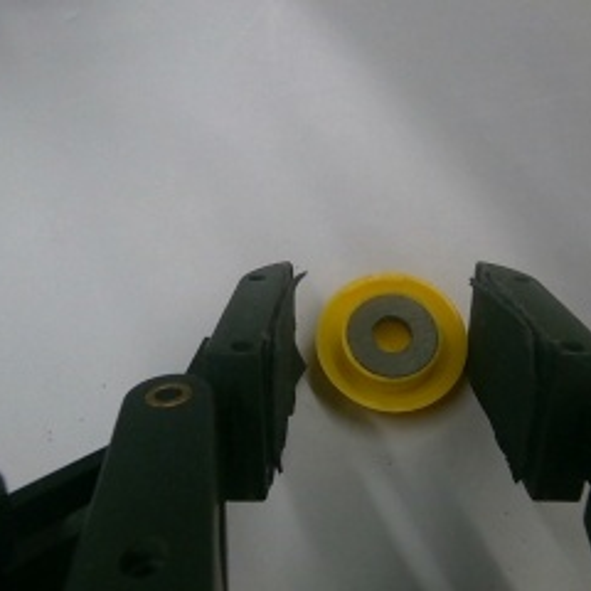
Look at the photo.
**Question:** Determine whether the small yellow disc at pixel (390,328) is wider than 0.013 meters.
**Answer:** yes

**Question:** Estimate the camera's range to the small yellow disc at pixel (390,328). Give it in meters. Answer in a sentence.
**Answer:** The small yellow disc at pixel (390,328) sits about 0.094 meters away.

